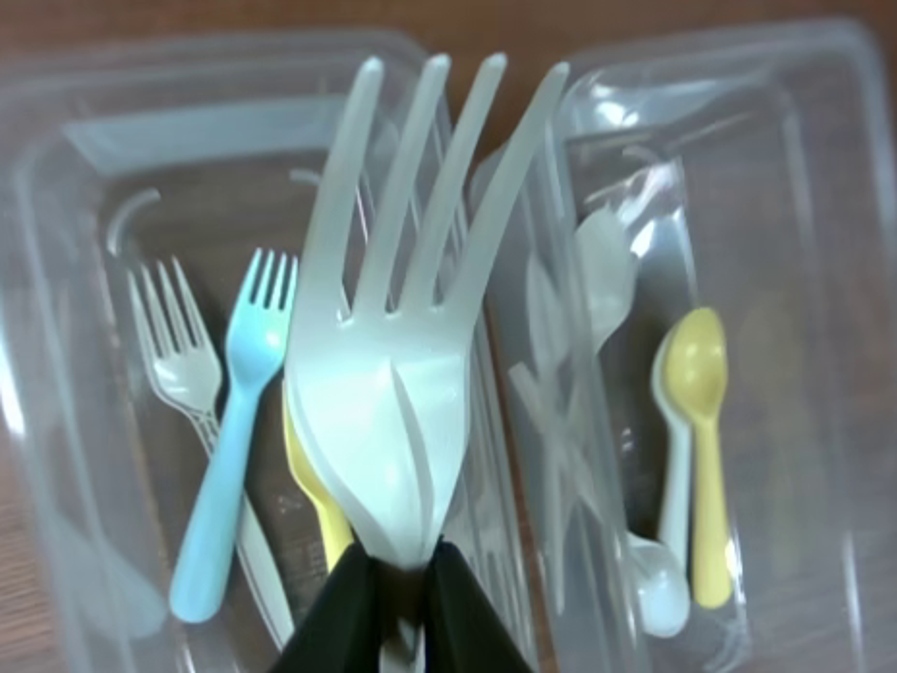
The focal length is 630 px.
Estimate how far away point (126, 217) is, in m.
0.256
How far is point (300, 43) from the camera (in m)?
0.267
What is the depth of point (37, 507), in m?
0.255
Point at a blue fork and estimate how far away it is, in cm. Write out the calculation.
Position in the image: (231, 445)
Edges: (194, 621), (275, 253)
Size in the image = √((275 - 194)² + (621 - 253)²) = 377 px
Real size ≈ 16.2 cm
Distance = focal length × real size / size in the image = 630 × 16.2 / 377 = 27.1 cm
